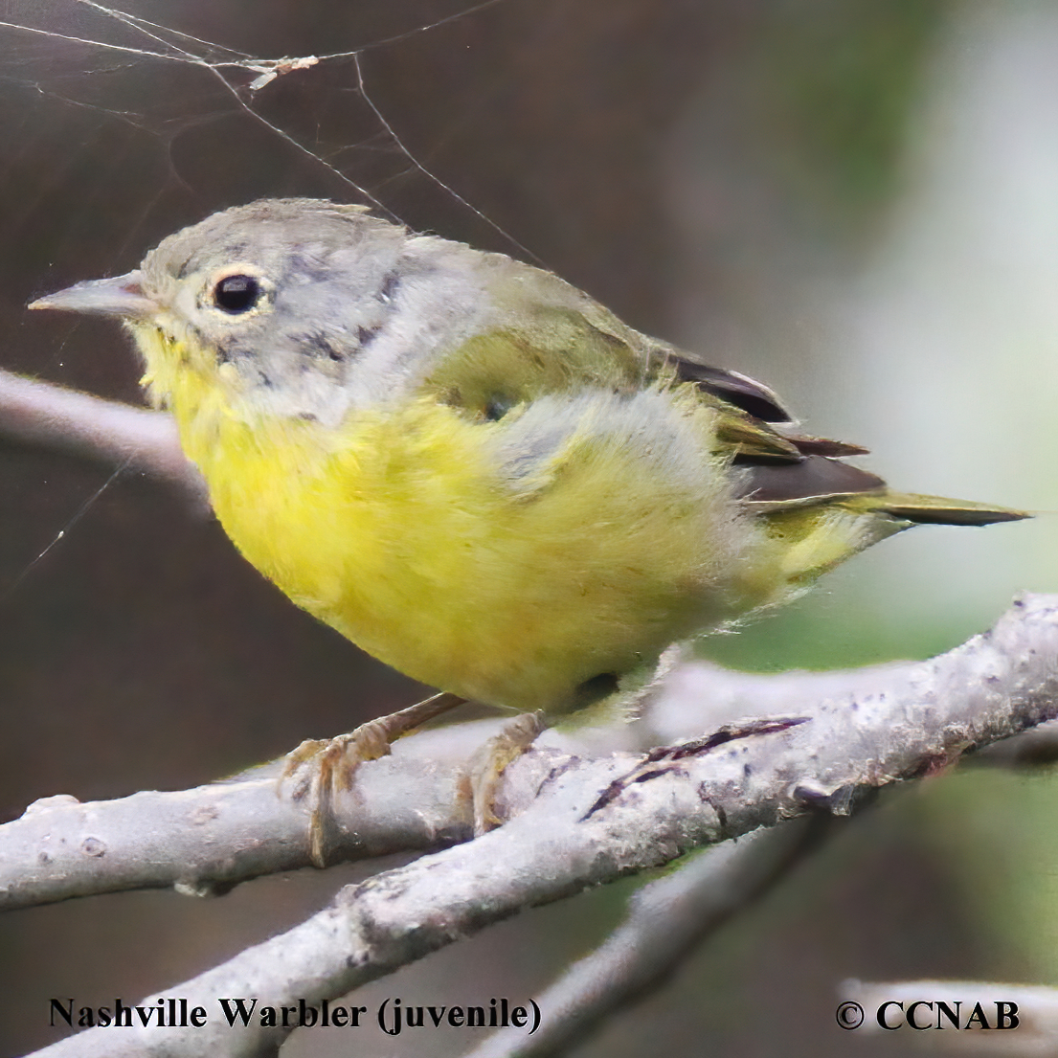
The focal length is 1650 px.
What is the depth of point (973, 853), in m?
0.17
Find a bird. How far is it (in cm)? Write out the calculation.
Pixel: (482, 457)
Edges: (37, 302), (1022, 516)
Span in the image = √((1022 - 37)² + (516 - 302)²) = 1008 px
Physical span ≈ 10.5 cm
Distance from the camera = focal length · physical span / span in the image = 1650 · 10.5 / 1008 = 17.2 cm
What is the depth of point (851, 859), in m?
0.17
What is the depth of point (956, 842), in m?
0.17
